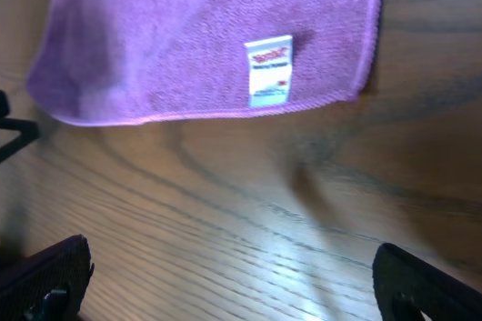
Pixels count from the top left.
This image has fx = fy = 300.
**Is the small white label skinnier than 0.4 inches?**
no

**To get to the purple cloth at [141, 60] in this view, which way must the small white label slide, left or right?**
left

